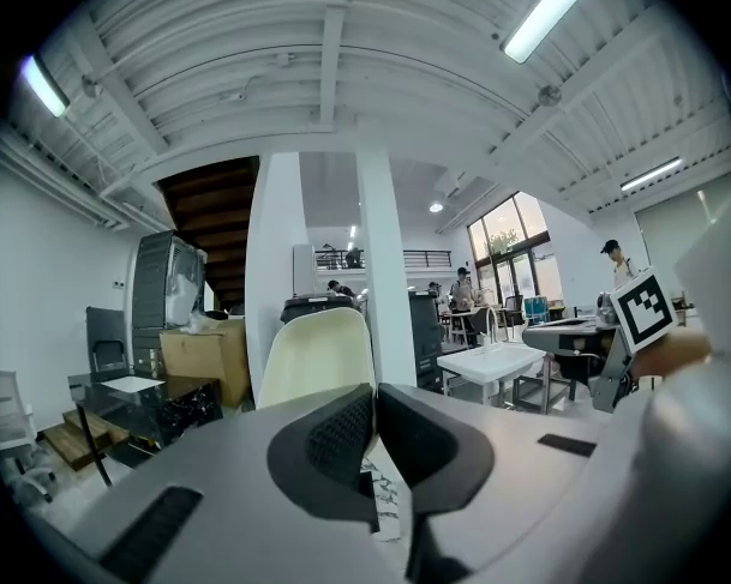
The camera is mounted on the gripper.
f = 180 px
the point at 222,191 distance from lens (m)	1.67
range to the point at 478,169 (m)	1.65
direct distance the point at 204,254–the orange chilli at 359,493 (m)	can't see any orange chilli
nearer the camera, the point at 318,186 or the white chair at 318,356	white chair at 318,356
